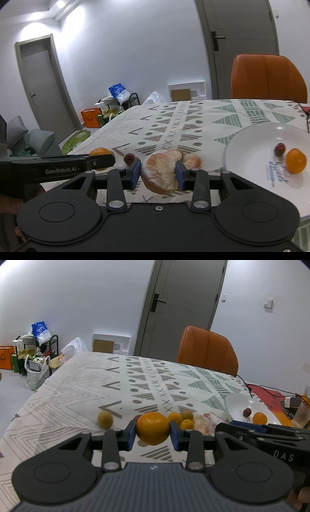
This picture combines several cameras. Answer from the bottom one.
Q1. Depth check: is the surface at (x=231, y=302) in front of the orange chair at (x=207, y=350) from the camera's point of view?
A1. No

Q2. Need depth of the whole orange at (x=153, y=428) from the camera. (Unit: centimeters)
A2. Close to 13.2 centimeters.

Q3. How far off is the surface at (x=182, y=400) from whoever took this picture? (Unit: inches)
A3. About 13.2 inches.

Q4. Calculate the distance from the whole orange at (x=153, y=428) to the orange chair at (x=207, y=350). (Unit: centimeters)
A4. About 83.7 centimeters, straight-line.

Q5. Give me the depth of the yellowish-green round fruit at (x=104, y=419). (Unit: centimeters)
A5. 21.4 centimeters or so.

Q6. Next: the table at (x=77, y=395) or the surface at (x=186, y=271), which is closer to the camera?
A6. It looks like the table at (x=77, y=395) is nearer.

